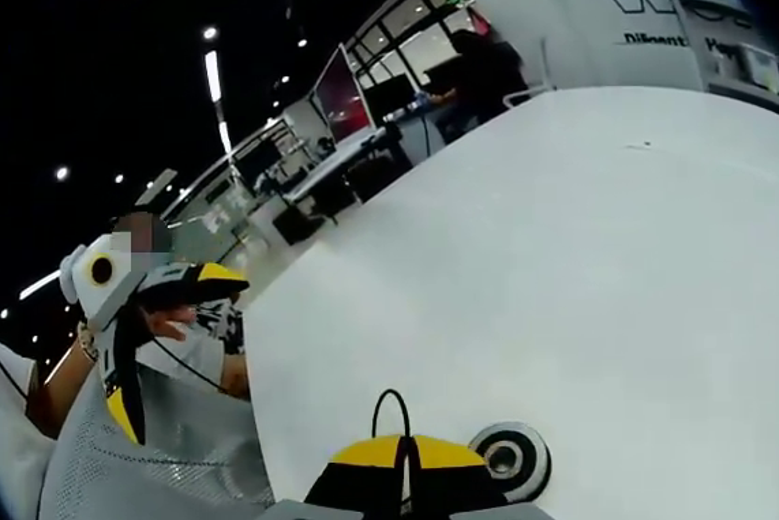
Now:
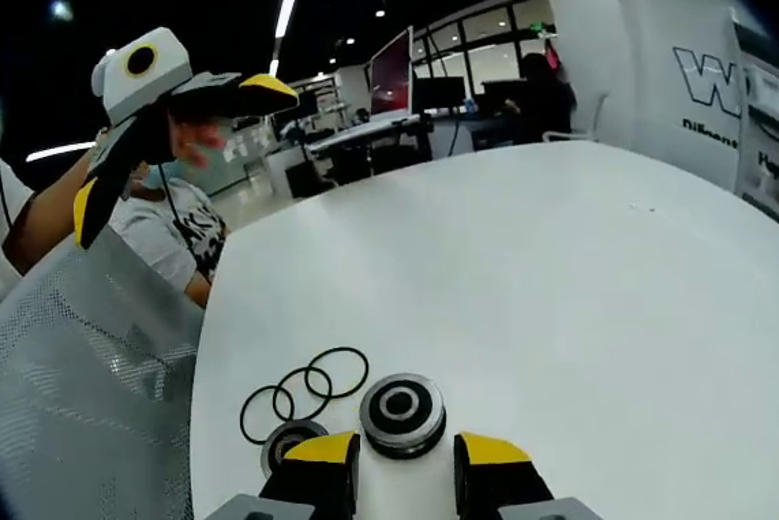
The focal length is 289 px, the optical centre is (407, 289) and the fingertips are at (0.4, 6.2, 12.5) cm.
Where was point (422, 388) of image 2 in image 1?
[519, 436]
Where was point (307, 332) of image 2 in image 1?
[356, 381]
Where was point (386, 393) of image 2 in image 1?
[488, 450]
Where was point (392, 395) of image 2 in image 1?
[494, 451]
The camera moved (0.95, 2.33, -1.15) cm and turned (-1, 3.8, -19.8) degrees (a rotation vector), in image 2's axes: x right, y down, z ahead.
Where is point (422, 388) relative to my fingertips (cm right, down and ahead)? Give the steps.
Match in image 1: (519, 436)
Lens distortion: too large to triangulate
Depth: about 13.6 cm
Right of the camera: about 0.7 cm
Down from the camera: about 4.9 cm
Offset = (right, down, depth) - fingertips = (0.7, 4.9, 13.6) - (0.4, 6.2, 12.5) = (0.3, -1.3, 1.1) cm
Between the fingers? maybe
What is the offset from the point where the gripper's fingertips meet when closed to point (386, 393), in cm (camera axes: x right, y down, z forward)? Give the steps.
Match in image 1: (488, 450)
Lens distortion: too large to triangulate
Depth: about 13.8 cm
Right of the camera: about -1.0 cm
Down from the camera: about 5.2 cm
Offset = (right, down, depth) - fingertips = (-1.0, 5.2, 13.8) - (0.4, 6.2, 12.5) = (-1.4, -1.0, 1.3) cm
Between the fingers? maybe
